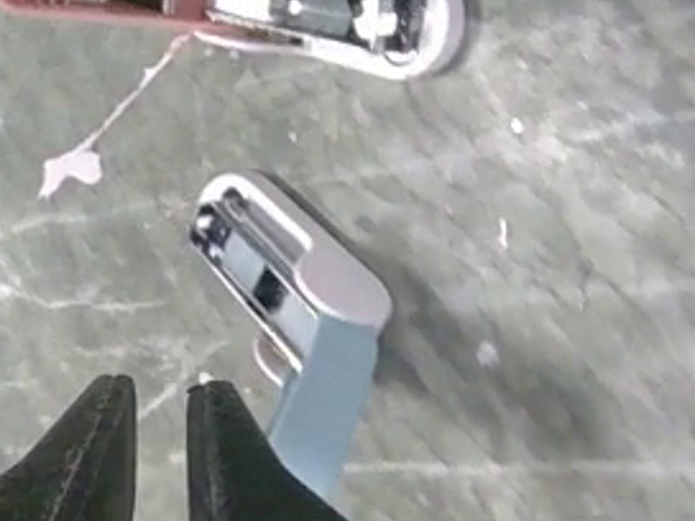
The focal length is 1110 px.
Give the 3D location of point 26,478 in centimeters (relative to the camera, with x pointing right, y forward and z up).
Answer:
(-3.1, 10.3, -2.1)

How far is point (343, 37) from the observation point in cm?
26.9

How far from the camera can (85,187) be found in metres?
0.345

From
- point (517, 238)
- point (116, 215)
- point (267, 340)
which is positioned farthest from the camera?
point (116, 215)

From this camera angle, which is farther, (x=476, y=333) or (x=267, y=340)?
(x=267, y=340)

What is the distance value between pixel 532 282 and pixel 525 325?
0.011 meters

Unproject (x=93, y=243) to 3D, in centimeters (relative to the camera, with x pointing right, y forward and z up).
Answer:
(-8.2, 34.7, 0.5)

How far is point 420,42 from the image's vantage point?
0.842 ft

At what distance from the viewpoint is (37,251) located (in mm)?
365

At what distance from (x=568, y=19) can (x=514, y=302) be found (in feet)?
0.211

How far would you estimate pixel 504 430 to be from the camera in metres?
0.270

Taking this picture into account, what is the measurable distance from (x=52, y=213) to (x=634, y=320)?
0.195 m

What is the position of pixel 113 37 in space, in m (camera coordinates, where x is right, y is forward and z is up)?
(-0.070, 0.325, 0.067)

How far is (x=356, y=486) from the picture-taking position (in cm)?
30.0

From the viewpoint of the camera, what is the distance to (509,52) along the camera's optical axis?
25.3 cm

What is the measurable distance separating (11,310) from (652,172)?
0.233 meters

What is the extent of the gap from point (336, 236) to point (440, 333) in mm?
38

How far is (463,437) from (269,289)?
0.061 meters

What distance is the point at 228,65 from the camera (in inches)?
11.84

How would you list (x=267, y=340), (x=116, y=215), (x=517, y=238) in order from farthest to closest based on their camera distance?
(x=116, y=215) → (x=267, y=340) → (x=517, y=238)

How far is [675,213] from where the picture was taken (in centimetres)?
23.7
